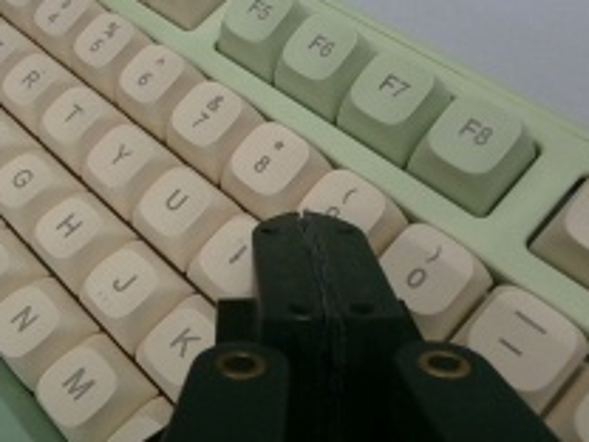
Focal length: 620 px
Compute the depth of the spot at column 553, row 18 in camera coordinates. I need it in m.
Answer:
0.180
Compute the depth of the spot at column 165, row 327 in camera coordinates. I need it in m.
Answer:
0.113
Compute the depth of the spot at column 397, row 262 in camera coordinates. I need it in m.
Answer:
0.111
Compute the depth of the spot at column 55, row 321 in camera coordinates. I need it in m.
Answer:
0.117
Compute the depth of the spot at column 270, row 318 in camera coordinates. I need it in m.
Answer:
0.074
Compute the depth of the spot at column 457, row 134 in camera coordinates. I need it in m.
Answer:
0.118
